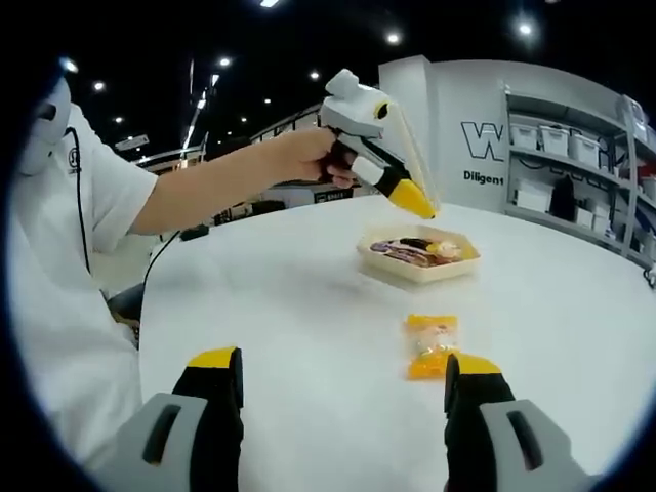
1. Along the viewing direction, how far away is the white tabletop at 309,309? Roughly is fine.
The white tabletop at 309,309 sits about 24cm away.
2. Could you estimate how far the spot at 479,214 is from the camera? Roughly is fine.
74cm.
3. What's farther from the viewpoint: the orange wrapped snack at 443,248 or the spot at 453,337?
The orange wrapped snack at 443,248 is deeper.
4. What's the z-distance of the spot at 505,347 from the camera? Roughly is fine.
The camera is 15cm from the spot at 505,347.
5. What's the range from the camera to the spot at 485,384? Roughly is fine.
I'd say 7cm.
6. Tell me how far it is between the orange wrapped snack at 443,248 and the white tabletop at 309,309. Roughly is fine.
Looks like 21cm.
